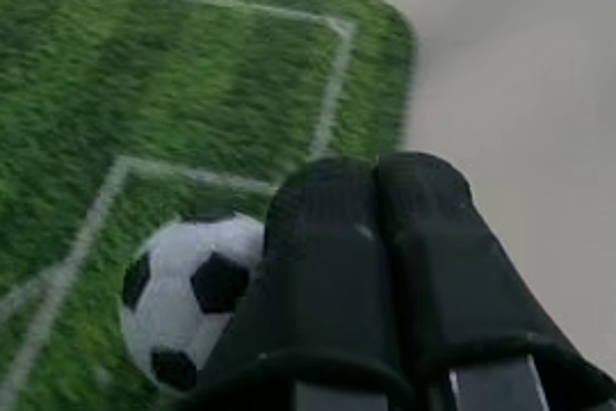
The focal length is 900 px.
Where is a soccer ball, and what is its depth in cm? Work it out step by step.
Pixel: (185, 281)
Edges: (138, 367), (217, 222)
Size in the image = sqrt((217 - 138)**2 + (367 - 222)**2) = 165 px
Actual size ~ 2.0 cm
Depth = focal length * actual size / size in the image = 900 * 2.0 / 165 = 10.9 cm
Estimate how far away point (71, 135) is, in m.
0.152
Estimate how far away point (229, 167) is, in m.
0.148
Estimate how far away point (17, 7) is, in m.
0.179
